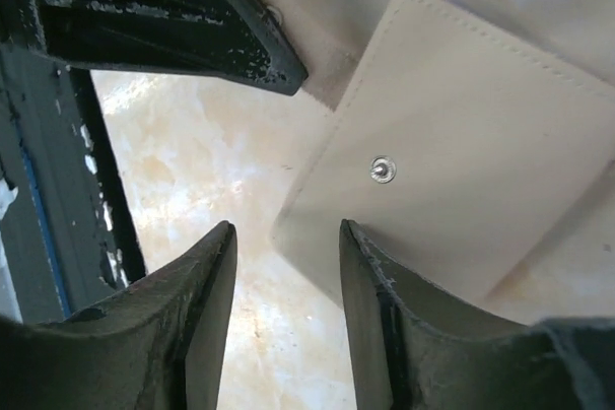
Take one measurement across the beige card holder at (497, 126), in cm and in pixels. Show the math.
Physical span: about 7.2 cm
Opposite edges: (334, 119), (547, 231)
Apparent span = sqrt((547 - 334)^2 + (231 - 119)^2) = 241 px
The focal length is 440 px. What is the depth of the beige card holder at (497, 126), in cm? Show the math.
Distance = focal length * physical span / apparent span = 440 * 7.2 / 241 = 13.1 cm
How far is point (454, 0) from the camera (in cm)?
14.6
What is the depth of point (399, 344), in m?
0.068
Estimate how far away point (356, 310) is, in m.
0.111
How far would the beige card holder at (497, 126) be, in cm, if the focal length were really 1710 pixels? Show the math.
Distance = focal length * physical span / apparent span = 1710 * 7.2 / 241 = 51.1 cm
